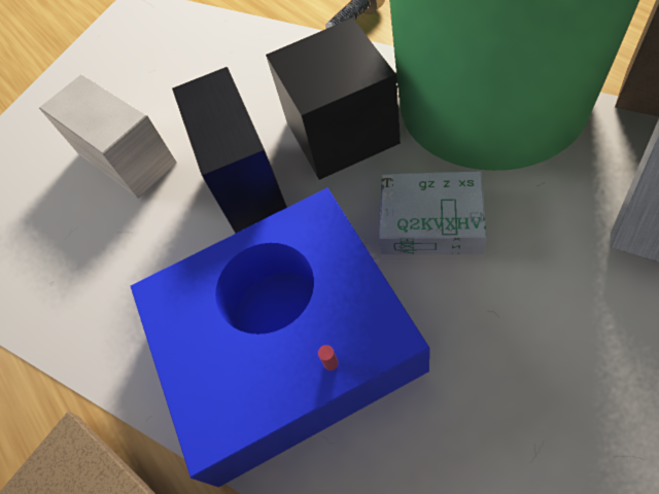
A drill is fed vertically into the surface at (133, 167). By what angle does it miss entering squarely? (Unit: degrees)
90°
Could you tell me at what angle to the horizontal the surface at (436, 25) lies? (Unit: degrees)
89°
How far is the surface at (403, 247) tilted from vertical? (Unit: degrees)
0°
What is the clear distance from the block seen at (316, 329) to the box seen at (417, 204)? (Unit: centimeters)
1 centimetre
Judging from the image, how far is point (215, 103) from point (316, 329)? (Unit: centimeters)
13 centimetres
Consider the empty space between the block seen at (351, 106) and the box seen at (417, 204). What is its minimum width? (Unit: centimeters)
3 centimetres
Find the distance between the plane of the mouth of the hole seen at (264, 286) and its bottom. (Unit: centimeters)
3 centimetres
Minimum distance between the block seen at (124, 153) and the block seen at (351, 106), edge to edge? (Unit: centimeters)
8 centimetres
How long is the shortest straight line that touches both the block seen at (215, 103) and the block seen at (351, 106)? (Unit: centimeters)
2 centimetres
